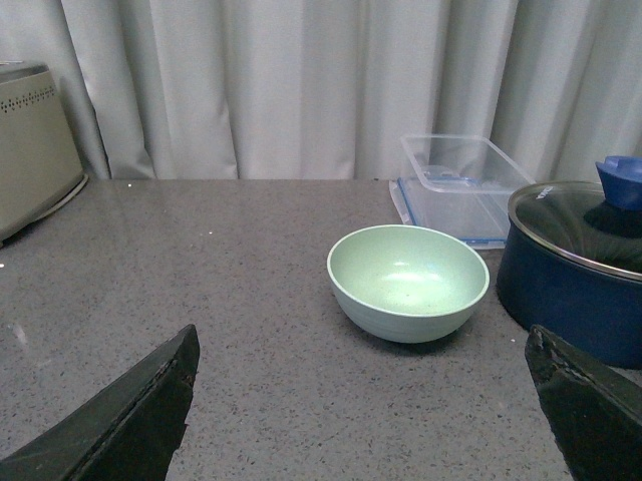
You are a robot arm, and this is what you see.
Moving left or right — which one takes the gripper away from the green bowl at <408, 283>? left
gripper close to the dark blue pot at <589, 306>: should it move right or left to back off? left
